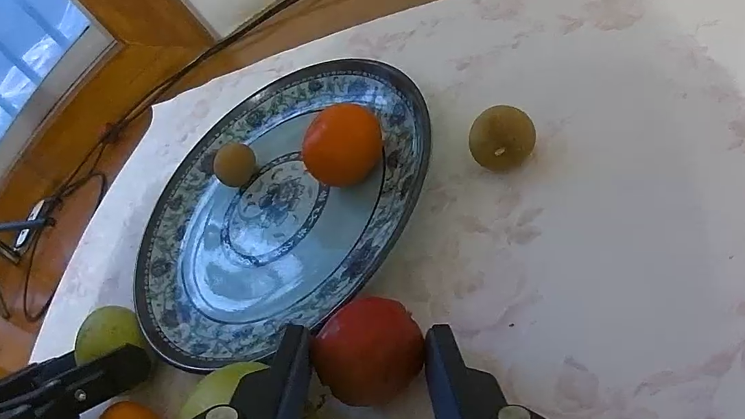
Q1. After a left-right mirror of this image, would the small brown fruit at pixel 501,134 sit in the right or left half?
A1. left

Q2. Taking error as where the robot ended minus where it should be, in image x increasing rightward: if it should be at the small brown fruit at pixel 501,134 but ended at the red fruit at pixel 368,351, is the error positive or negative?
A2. negative

